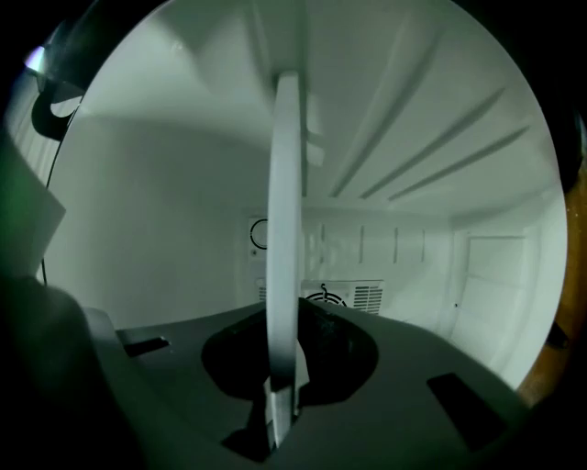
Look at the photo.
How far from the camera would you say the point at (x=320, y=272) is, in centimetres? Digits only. 19.9
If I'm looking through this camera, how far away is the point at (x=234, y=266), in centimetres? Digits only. 20.6
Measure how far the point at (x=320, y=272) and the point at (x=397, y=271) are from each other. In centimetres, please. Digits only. 13.2
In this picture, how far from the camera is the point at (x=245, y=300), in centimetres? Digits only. 20.5
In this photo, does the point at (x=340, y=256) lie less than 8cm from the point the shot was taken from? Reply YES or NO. NO
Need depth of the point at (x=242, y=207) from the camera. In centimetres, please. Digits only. 20.2
